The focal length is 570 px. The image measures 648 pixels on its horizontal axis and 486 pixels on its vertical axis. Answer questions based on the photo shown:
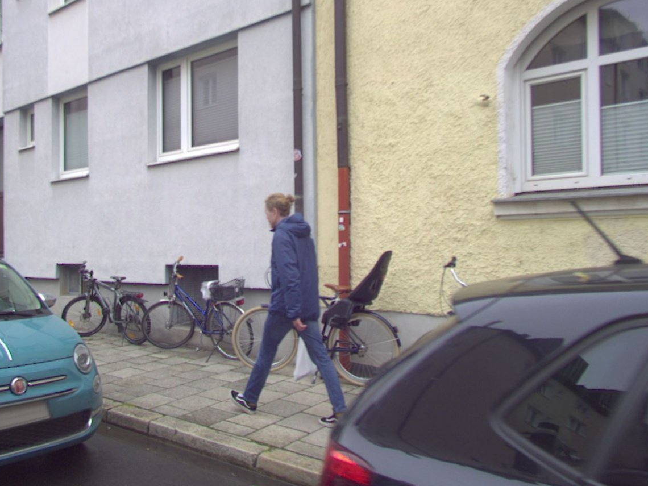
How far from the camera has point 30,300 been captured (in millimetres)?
4168

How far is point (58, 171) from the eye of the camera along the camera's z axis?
9.10 metres

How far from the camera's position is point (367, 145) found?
587 cm

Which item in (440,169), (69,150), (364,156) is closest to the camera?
(440,169)

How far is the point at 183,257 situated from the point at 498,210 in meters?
3.88

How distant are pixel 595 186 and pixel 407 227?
5.10 feet

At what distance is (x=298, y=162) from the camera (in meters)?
6.26

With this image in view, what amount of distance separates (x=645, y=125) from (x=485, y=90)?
1222mm

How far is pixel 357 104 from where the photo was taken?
5.95m

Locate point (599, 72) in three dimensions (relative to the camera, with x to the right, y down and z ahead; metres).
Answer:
(2.20, -1.34, 4.97)

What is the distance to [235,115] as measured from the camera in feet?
23.3

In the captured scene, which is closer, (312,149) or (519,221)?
(519,221)

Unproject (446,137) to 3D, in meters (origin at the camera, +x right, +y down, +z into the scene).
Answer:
(1.10, -0.93, 5.41)

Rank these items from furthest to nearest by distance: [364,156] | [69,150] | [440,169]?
[69,150]
[364,156]
[440,169]

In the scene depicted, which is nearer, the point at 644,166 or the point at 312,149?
the point at 644,166

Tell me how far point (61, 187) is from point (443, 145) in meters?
6.39

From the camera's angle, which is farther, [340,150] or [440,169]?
[340,150]

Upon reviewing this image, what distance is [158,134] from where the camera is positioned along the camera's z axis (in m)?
7.76

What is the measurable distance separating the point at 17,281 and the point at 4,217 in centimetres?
755

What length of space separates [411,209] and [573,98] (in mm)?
1596

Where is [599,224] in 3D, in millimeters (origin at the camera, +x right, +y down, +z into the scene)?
(2116, -144, 4808)

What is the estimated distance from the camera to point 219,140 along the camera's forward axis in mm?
7239

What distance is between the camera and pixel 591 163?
16.6 feet
